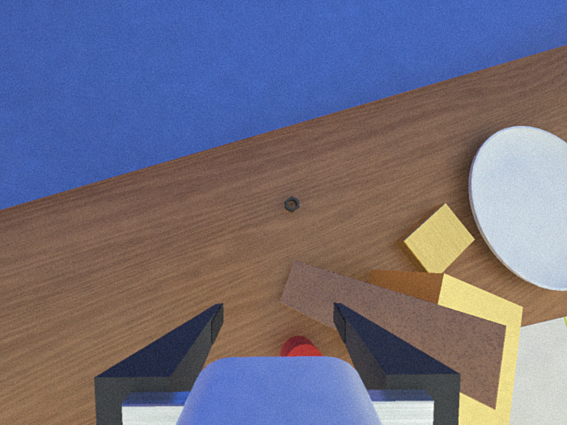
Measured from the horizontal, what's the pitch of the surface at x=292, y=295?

50 degrees

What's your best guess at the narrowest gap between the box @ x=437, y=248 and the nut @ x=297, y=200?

5.2 inches

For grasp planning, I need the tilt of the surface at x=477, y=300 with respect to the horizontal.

0 degrees

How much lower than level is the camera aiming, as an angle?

74 degrees

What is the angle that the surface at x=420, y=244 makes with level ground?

0 degrees

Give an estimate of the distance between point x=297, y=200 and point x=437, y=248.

7.2 inches

